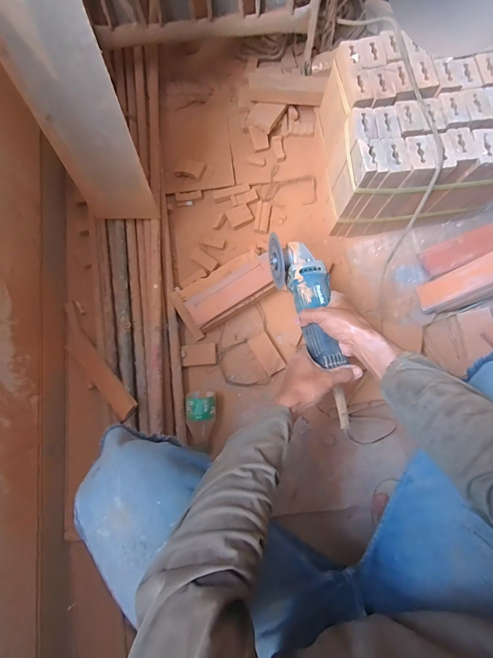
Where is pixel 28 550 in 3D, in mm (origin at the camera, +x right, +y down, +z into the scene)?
(-368, 373, 557)

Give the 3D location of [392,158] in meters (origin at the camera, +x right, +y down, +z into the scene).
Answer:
(0.245, -0.286, 0.546)

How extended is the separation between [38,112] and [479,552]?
0.850 meters

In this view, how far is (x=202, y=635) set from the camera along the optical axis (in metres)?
0.227

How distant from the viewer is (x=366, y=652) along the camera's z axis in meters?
0.272

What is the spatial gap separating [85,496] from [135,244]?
54.8 cm

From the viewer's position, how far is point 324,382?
1.544 ft

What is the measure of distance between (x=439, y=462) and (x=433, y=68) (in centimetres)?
64.6

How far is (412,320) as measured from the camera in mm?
737

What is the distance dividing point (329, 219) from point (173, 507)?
0.675 m

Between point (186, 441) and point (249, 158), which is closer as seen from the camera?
point (186, 441)

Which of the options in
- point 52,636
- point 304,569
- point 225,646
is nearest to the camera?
point 225,646

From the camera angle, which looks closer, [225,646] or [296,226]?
[225,646]

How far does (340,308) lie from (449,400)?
185 millimetres

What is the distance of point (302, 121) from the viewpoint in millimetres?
804

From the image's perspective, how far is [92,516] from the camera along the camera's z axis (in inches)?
13.25

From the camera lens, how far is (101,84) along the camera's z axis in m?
0.470

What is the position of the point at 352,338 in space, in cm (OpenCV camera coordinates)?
(15.2, 1.3, 47.1)

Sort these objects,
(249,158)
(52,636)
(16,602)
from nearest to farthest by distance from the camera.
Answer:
(16,602), (52,636), (249,158)

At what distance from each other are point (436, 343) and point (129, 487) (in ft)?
2.166

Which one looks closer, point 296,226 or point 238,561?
point 238,561

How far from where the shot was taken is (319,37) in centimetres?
77.0

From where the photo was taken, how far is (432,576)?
406 millimetres
